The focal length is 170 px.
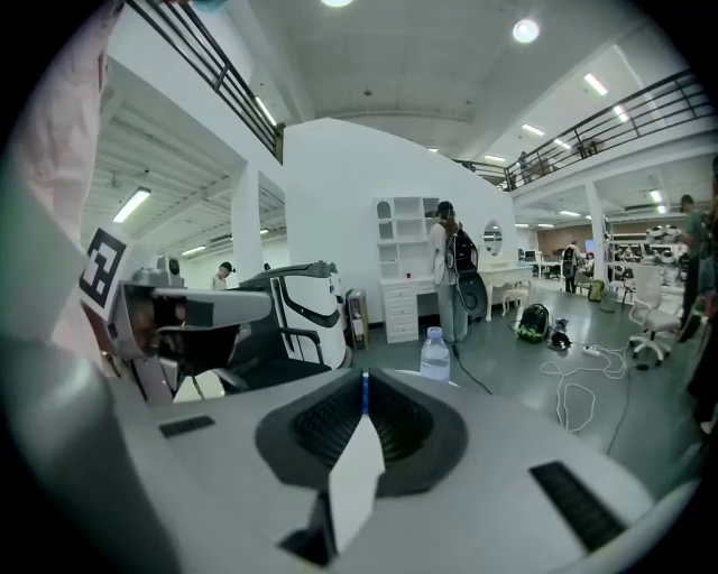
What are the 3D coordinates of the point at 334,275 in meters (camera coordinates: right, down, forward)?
(-0.365, -0.114, 1.945)

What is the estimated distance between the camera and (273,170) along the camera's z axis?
1.94m

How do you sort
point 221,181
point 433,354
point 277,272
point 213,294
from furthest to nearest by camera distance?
point 221,181
point 277,272
point 433,354
point 213,294

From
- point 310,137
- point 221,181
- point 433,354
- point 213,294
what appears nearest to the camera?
point 213,294

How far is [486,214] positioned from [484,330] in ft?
6.14

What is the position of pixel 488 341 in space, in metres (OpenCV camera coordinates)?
(1.424, 0.658, 1.660)

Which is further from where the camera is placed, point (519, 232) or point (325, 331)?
point (519, 232)

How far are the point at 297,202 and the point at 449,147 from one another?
6363 millimetres

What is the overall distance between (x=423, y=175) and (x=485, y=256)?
64.33 inches

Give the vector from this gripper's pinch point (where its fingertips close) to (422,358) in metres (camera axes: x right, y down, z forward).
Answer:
(0.138, 0.118, 0.258)

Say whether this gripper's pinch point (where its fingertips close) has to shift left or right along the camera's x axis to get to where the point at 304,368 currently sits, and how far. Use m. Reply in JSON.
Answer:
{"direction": "left", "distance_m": 0.374}

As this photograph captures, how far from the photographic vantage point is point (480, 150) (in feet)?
14.05

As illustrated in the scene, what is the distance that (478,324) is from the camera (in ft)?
6.98

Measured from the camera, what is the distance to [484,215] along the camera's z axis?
234.7cm

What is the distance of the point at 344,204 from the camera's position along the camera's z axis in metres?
2.31

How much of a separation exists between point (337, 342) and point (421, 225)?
1.86 m

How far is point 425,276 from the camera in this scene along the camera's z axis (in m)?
2.23

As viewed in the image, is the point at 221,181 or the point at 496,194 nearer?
the point at 221,181

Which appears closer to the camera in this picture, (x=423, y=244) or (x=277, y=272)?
(x=277, y=272)

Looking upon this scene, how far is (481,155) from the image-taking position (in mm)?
4396

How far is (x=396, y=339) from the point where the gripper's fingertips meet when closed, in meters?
2.03

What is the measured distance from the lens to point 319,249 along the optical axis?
2.39m

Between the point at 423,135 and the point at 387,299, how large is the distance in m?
6.43

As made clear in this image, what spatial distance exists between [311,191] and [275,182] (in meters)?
0.54

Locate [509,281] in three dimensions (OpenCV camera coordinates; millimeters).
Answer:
(2157, -45, 2086)

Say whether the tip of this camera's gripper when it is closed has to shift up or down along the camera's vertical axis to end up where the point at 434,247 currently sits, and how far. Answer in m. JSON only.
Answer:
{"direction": "up", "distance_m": 0.461}

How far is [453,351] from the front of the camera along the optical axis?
5.298ft
